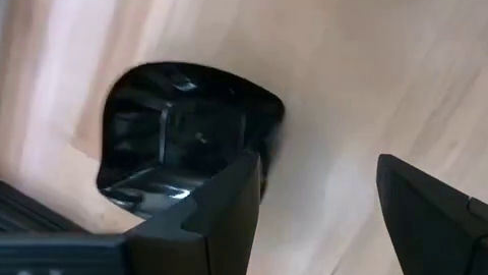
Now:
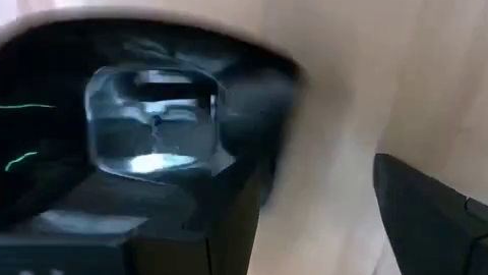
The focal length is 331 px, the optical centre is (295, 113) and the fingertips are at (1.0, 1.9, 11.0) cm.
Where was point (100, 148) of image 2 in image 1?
[165, 148]
